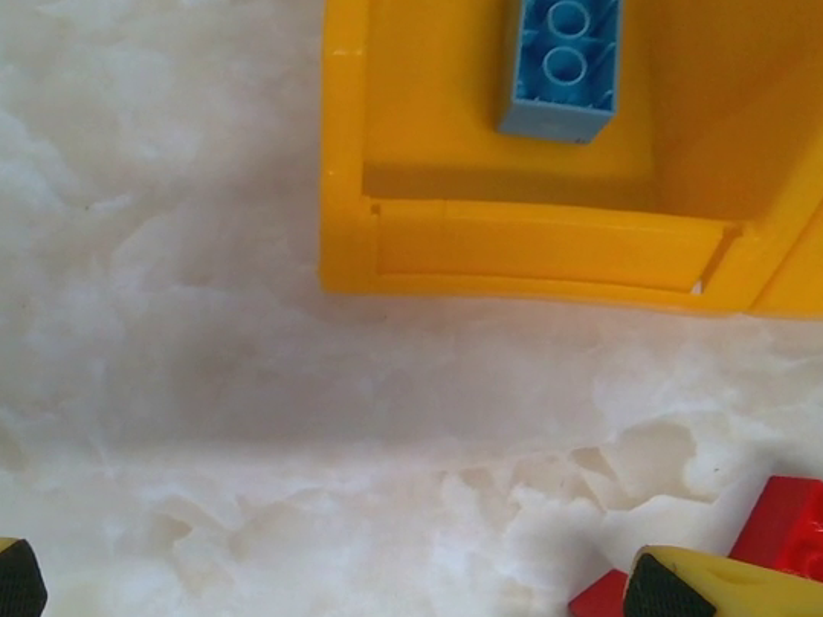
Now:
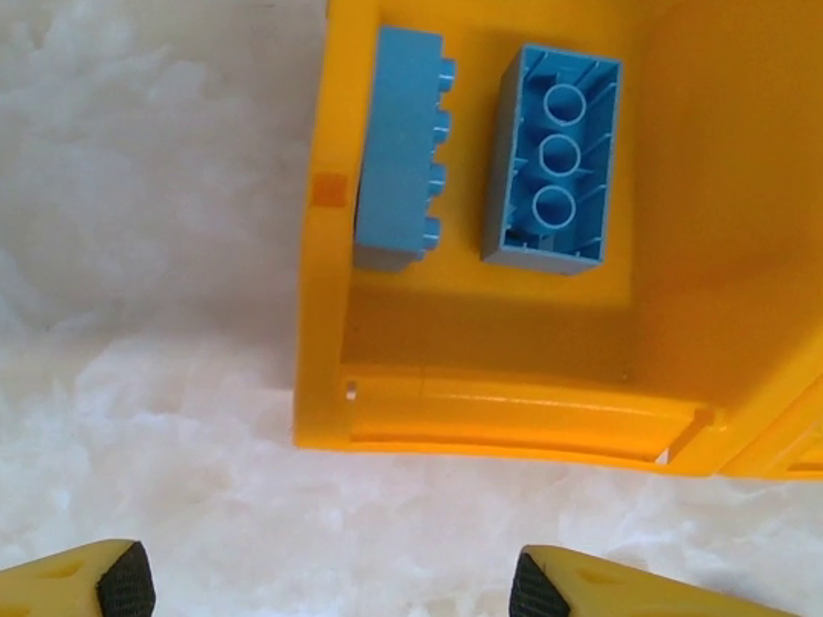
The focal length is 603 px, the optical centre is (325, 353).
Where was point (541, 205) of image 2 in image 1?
[551, 65]
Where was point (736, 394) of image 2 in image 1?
[765, 200]
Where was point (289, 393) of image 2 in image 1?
[317, 264]
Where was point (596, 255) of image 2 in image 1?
[609, 107]
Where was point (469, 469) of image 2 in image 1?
[499, 337]
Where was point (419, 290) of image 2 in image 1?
[441, 165]
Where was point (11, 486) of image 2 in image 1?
[48, 356]
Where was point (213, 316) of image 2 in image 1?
[242, 195]
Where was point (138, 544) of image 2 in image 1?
on the gripper
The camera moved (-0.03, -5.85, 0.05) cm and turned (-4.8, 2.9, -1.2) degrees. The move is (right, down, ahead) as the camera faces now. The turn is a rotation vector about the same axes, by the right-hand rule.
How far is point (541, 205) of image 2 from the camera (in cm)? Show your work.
In image 1: (551, 65)
Lens distortion: small
With the camera's turn undone = (551, 65) rotated by (4.8, -2.9, 1.2) degrees = (533, 11)
Parallax in y = 11 - 205 = -194 px
Pixels from centre = 11 - 353 = -342 px
Depth = (focal length * move down - pixels from centre * move ahead) / parallax = (603 * (-5.85) - (-342) * 0.05) / (-194) = (-3527.55 - (-17.1)) / (-194) = -3510.45 / (-194) = 18.1 cm
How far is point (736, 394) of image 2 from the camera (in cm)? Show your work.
In image 1: (765, 200)
Lens distortion: small
With the camera's turn undone = (765, 200) rotated by (4.8, -2.9, 1.2) degrees = (733, 160)
Parallax in y = 160 - 394 = -234 px
Pixels from centre = 160 - 353 = -193 px
Depth = (focal length * move down - pixels from centre * move ahead) / parallax = (603 * (-5.85) - (-193) * 0.05) / (-234) = (-3527.55 - (-9.65)) / (-234) = -3517.9 / (-234) = 15.0 cm
